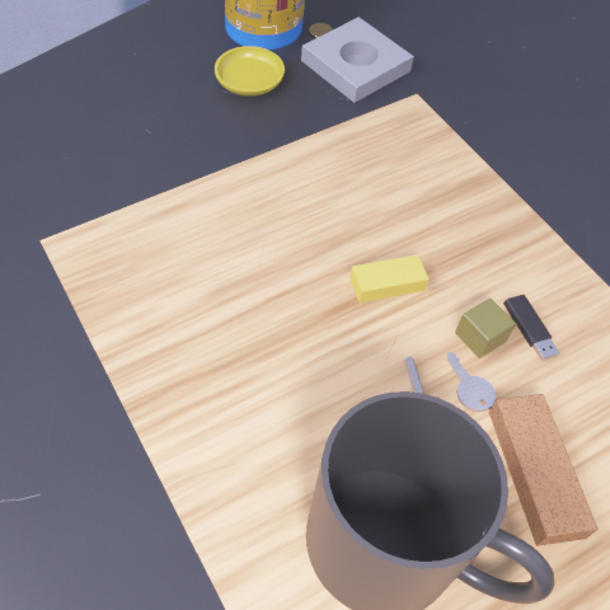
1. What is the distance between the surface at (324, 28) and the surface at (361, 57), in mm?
50 mm
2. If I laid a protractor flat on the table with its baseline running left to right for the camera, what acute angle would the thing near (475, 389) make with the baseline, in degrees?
47°
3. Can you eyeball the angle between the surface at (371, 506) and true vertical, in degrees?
90°
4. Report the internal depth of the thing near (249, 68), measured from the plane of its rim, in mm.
8 mm
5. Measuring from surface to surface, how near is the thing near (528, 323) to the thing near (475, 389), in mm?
40 mm
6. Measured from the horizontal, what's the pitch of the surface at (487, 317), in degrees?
0°
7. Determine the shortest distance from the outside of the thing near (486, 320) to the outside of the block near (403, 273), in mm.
37 mm
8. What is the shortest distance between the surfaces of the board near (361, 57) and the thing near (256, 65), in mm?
22 mm
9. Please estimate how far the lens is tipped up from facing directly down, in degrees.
34°
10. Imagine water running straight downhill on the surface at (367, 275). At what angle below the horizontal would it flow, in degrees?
0°
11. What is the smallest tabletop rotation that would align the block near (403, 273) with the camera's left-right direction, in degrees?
15°
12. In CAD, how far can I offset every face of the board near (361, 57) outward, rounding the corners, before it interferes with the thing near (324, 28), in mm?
9 mm
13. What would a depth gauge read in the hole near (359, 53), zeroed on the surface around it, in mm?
14 mm
